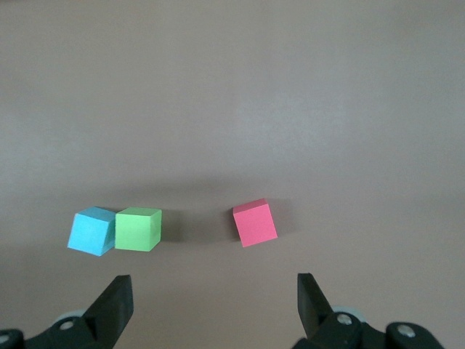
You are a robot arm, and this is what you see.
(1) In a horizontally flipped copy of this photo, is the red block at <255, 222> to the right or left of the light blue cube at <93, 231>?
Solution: Left.
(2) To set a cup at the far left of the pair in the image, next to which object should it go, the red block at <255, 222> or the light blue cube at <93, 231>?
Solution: The light blue cube.
